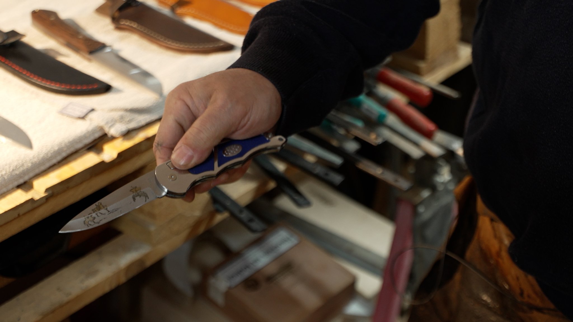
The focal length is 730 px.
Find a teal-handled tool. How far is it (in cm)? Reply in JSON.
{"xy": [395, 124], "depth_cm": 85.1}
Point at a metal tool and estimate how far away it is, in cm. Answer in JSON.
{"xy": [171, 181], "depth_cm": 59.9}
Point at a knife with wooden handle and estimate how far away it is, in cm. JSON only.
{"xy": [92, 49], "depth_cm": 75.8}
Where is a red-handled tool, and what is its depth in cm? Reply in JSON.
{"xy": [406, 113], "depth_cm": 86.1}
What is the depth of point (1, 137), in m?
0.657
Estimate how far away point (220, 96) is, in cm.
63.2
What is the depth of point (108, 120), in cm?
67.7
